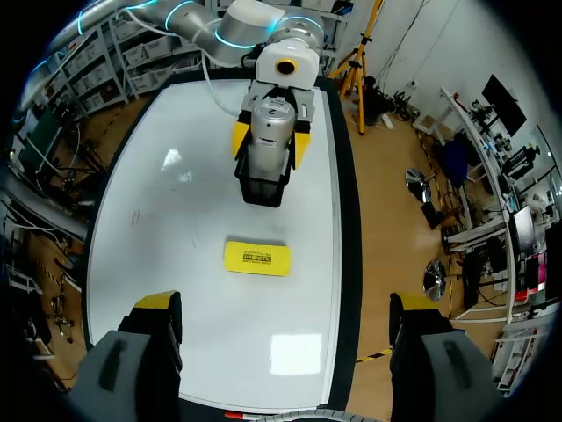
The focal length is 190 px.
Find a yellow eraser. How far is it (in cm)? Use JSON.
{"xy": [268, 259], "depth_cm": 29.0}
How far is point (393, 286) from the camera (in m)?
1.111
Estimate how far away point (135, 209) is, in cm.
31.2
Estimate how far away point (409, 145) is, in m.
1.646
